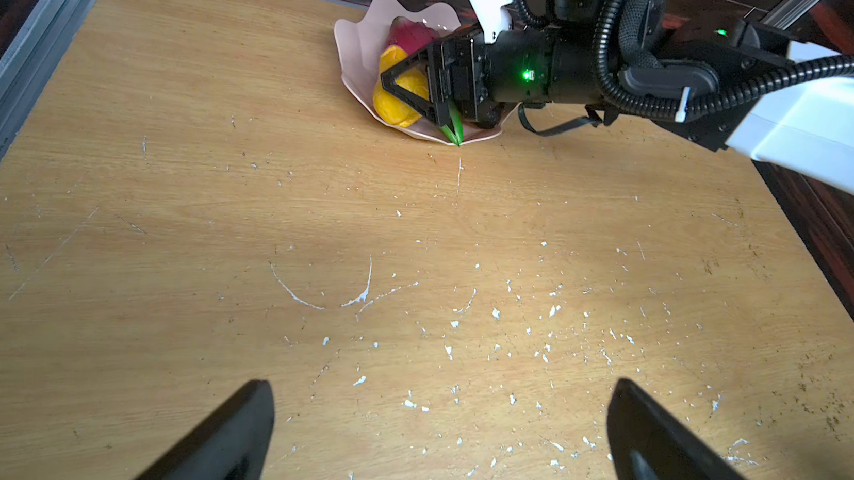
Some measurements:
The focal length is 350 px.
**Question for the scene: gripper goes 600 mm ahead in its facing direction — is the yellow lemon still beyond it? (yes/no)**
No.

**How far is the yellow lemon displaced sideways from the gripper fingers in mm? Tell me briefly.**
About 34 mm to the left.

